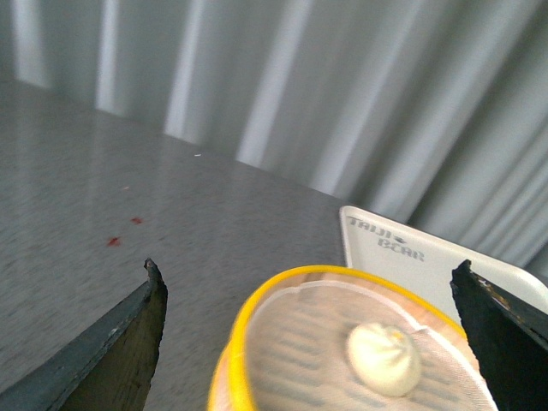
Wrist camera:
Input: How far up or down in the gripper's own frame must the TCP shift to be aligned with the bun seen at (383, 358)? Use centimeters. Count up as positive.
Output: -15.2
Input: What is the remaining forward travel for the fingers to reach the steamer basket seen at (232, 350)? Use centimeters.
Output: 5.8
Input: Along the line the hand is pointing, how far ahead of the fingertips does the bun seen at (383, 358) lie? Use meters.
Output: 0.086
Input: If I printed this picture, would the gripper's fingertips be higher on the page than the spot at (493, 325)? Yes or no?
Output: Yes
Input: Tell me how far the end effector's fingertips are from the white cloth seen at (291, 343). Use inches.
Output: 7.4
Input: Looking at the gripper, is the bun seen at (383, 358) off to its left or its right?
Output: right
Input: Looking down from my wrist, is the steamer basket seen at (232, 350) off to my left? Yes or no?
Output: Yes
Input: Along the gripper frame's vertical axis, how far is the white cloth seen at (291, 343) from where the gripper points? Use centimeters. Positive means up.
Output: -15.8
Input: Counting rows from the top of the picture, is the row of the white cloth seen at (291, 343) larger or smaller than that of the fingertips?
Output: Larger
